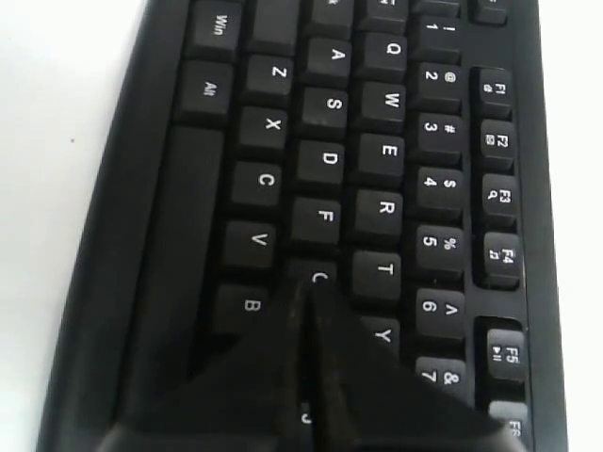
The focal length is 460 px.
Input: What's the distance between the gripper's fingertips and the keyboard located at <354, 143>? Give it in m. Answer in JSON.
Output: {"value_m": 0.06}
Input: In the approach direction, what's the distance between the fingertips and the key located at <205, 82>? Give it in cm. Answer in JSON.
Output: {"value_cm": 5}
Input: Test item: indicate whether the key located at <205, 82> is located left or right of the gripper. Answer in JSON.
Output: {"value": "left"}
